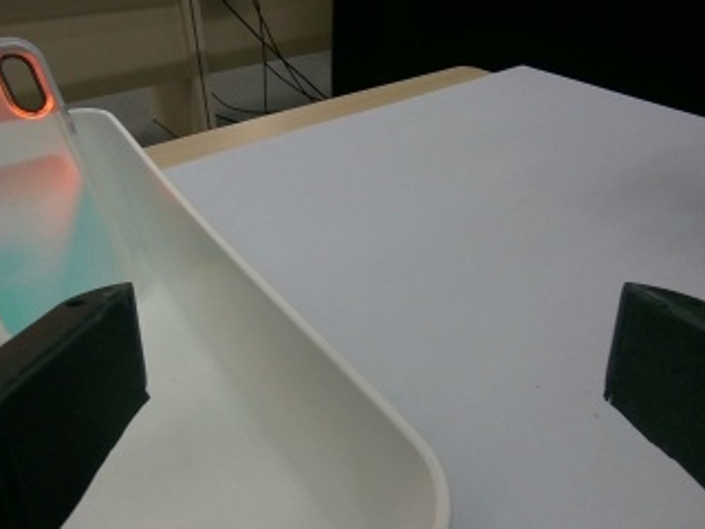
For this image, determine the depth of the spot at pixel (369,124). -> Close to 493 millimetres.
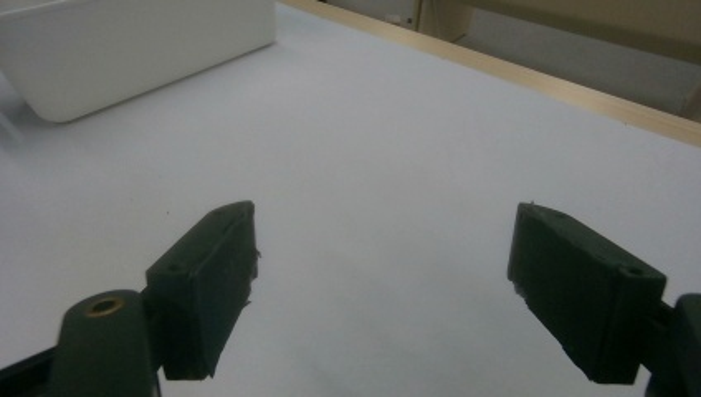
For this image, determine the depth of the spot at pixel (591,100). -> Close to 398 millimetres.
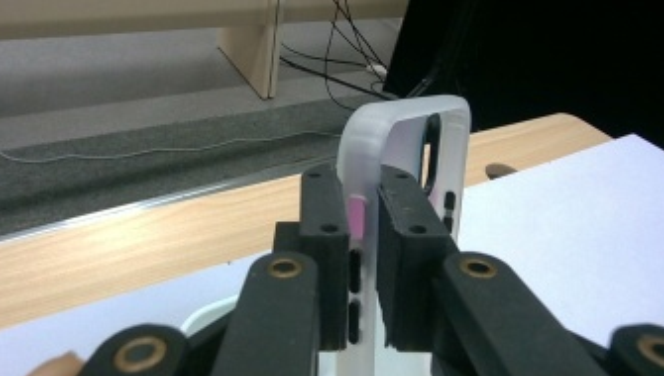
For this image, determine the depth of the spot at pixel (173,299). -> Close to 301 millimetres.
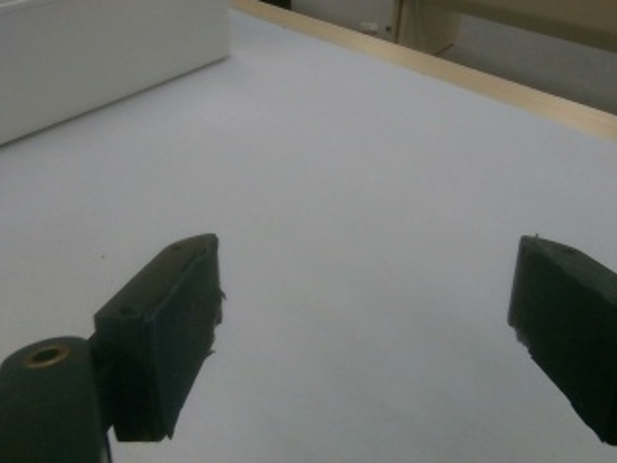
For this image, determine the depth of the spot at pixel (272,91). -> Close to 397 millimetres.
